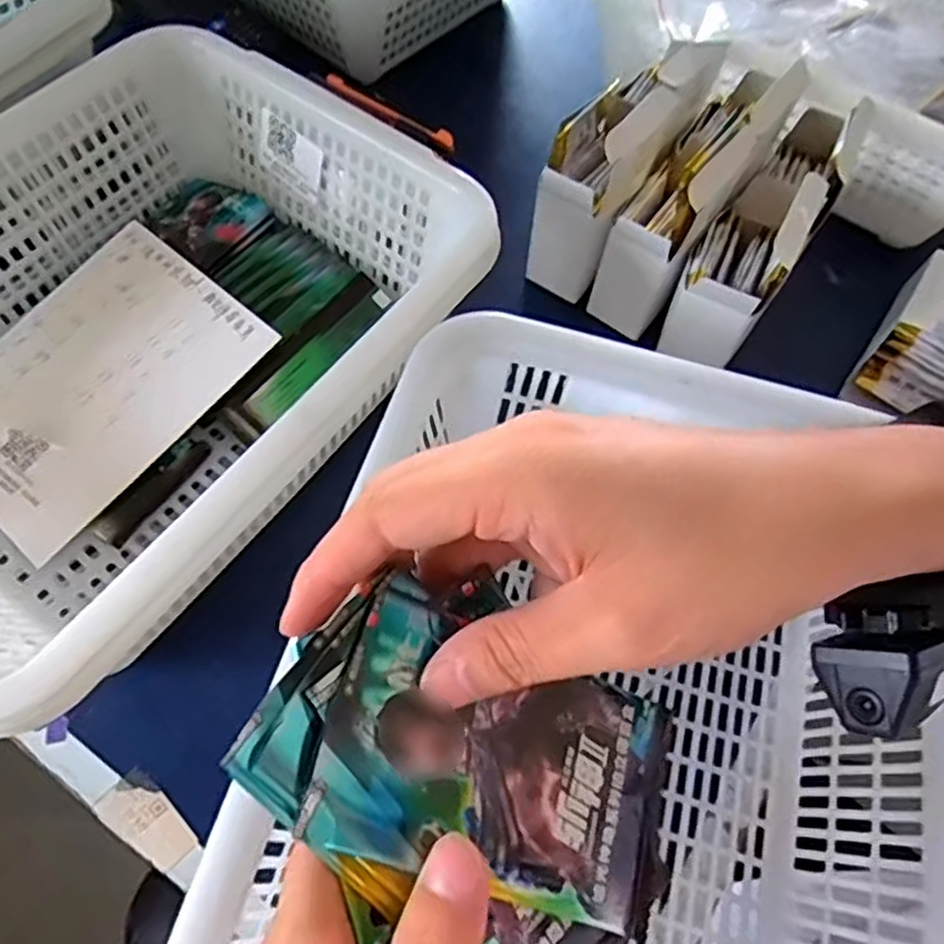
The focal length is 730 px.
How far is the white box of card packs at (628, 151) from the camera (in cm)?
48.9
